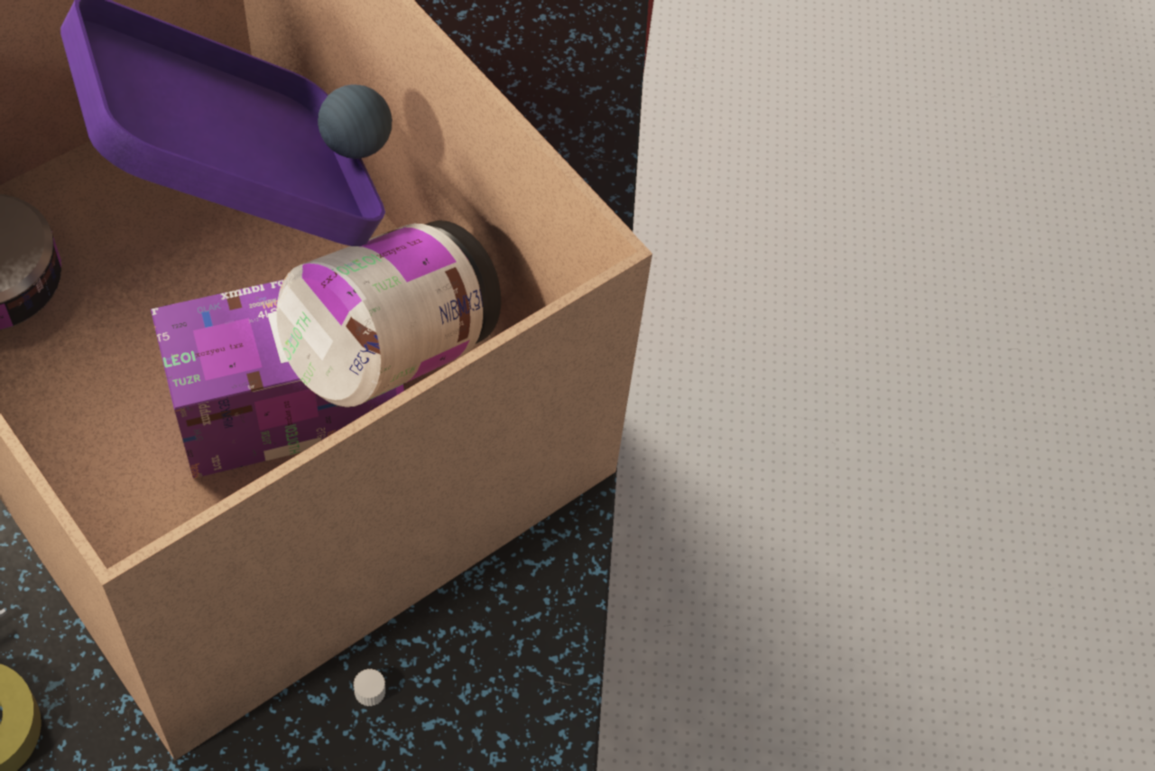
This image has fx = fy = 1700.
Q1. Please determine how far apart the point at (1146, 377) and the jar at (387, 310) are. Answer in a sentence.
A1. The distance of the point at (1146, 377) from the jar at (387, 310) is about 135.5 cm.

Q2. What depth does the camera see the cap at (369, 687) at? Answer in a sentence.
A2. The range from the camera to the cap at (369, 687) is 92.0 cm.

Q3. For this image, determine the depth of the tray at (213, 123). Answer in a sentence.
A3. Seen from the camera, the tray at (213, 123) lies at a depth of 89.4 cm.

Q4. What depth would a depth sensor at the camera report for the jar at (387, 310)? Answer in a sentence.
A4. The camera is separated from the jar at (387, 310) by 86.2 cm.

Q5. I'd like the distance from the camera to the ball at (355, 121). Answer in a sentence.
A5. The camera is separated from the ball at (355, 121) by 90.1 cm.

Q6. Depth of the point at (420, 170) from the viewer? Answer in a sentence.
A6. The point at (420, 170) appears at a camera distance of 100.8 cm.

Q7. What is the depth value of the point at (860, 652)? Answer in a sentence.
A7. From the viewpoint of this photo, the point at (860, 652) is 177.9 cm away.

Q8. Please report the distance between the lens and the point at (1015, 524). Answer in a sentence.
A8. From the look of it, the point at (1015, 524) is 187.0 cm from the camera.

